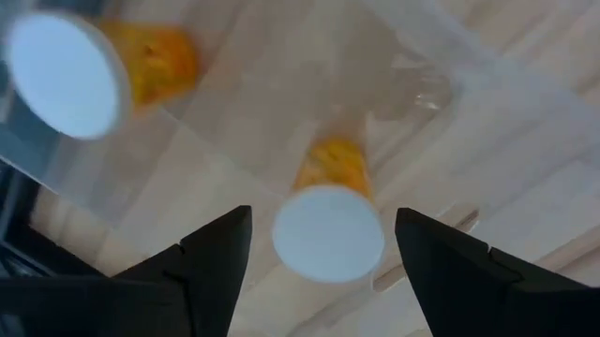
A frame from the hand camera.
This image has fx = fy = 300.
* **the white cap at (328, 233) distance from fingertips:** 0.4cm.
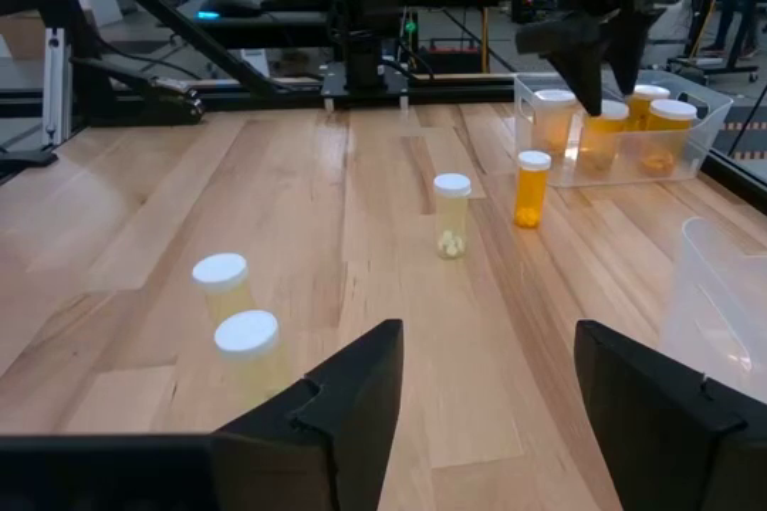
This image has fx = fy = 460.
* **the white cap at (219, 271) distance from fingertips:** 19.0cm.
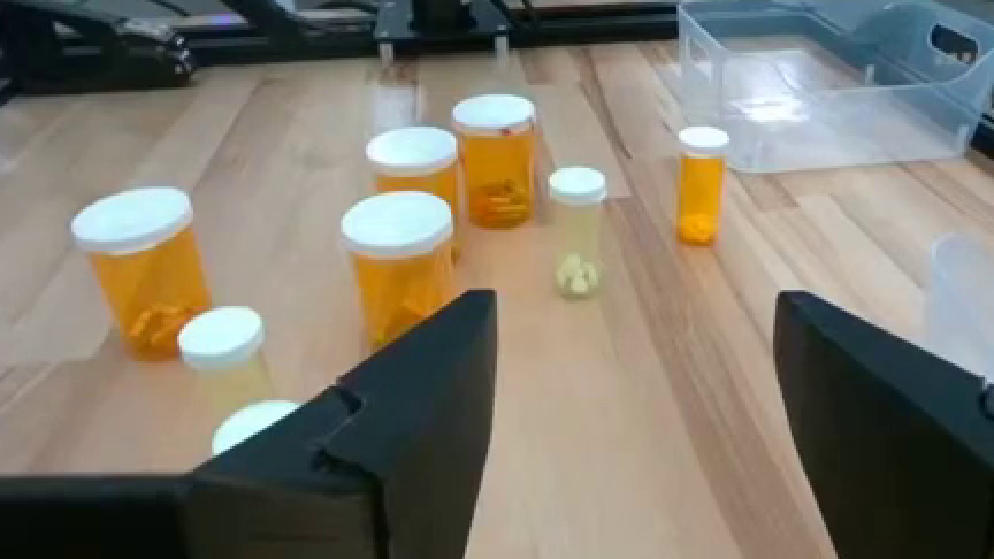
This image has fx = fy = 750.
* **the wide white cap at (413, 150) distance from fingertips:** 28.2cm.
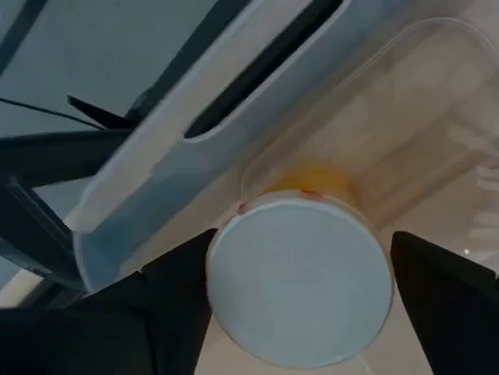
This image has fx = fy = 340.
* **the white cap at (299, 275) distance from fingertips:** 3.5cm.
